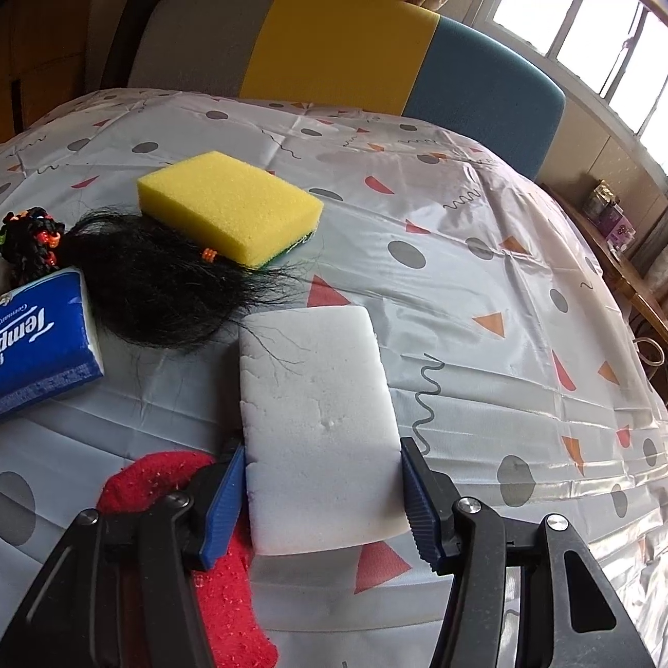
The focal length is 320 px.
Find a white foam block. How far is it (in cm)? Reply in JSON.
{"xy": [323, 474], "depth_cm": 10.1}
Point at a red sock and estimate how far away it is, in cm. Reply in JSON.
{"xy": [223, 615], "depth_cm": 6.4}
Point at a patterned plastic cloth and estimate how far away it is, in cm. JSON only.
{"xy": [520, 388], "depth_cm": 17.7}
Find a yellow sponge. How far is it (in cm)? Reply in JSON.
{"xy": [232, 207], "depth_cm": 15.1}
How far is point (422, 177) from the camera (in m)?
0.312
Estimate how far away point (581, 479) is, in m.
0.151
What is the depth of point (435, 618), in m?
0.094
